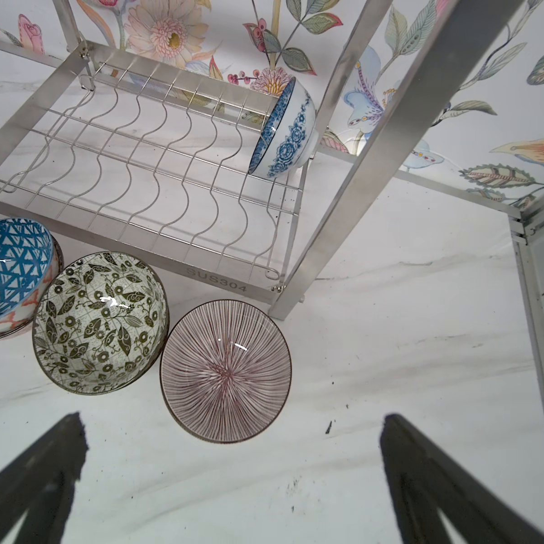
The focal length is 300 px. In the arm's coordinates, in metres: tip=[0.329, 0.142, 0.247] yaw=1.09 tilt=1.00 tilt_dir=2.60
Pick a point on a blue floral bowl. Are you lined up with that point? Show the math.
Blue floral bowl: pixel (288, 137)
Spot straight below the gripper: (206, 439)
Offset right in the image ≈ 0.080 m
Offset up in the image ≈ 0.273 m
Image right, in the arm's axes = (cos(yaw), sin(yaw)) = (cos(1.09), sin(1.09)) = (0.462, 0.887)
Image up, in the arm's axes = (-sin(yaw), cos(yaw)) = (-0.887, 0.462)
Move = offset right × image right + offset up × image up = 0.080 × (0.462, 0.887) + 0.273 × (-0.887, 0.462) = (-0.205, 0.197) m
New position = tip + move = (0.329, 0.142) + (-0.205, 0.197) = (0.124, 0.339) m
Distance to move = √((-0.205)² + 0.197²) = 0.284 m
Lined up (within 0.02 m)? 0.284 ≥ 0.02, so no
